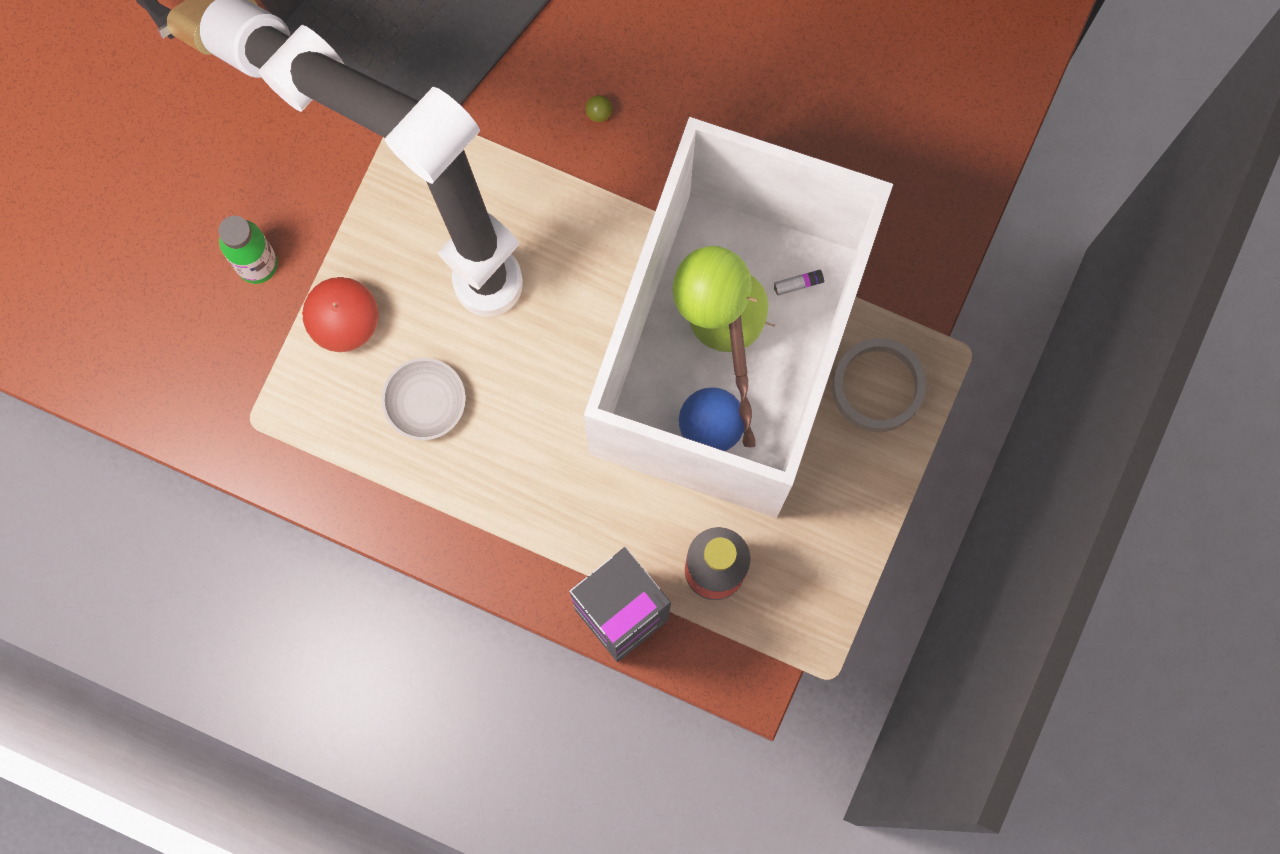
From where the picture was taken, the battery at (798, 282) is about 2.19m away.
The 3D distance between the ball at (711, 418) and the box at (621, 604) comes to 0.25m.
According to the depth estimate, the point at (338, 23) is 2.24m from the camera.
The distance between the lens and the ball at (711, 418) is 2.11m.
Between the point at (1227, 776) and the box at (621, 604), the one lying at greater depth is the point at (1227, 776).
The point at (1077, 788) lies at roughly 2.99m from the camera.
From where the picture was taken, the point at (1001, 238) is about 3.13m away.
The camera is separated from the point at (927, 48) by 2.25m.
